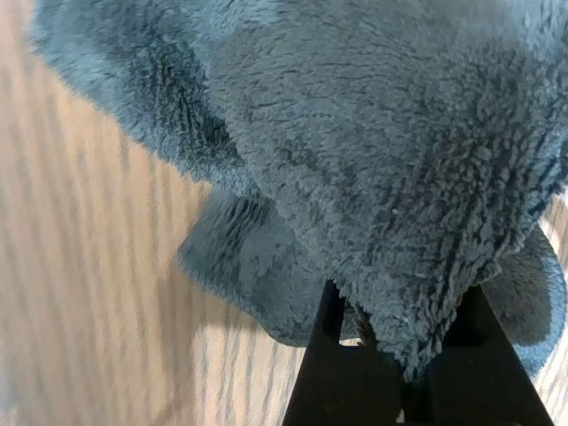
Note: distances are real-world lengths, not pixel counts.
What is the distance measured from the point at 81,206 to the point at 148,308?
1.98 inches

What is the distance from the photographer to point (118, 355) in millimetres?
218

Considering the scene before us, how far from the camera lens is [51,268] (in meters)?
0.200

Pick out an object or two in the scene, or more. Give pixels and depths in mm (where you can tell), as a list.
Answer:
- teal terry cloth (360, 137)
- floor (37, 281): 204 mm

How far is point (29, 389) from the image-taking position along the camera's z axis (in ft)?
0.763

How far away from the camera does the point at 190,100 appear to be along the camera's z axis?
0.133m

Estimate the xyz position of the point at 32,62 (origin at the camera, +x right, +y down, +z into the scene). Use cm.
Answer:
(-8.2, -5.0, 16.4)

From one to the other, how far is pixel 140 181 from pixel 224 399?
114 millimetres

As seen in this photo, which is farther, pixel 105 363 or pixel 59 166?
pixel 105 363

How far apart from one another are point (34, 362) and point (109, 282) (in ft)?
0.203

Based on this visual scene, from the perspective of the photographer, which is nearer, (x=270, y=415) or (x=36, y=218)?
(x=36, y=218)

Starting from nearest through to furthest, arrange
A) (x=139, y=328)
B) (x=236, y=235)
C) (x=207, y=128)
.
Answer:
1. (x=207, y=128)
2. (x=236, y=235)
3. (x=139, y=328)

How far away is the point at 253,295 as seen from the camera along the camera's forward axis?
0.157 m

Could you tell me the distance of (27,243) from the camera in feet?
0.642

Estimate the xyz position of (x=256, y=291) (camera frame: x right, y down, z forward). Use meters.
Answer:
(-0.009, 0.026, 0.156)

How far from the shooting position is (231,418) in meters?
0.230

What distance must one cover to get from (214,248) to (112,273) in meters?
0.059

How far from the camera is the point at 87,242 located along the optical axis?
7.59 inches
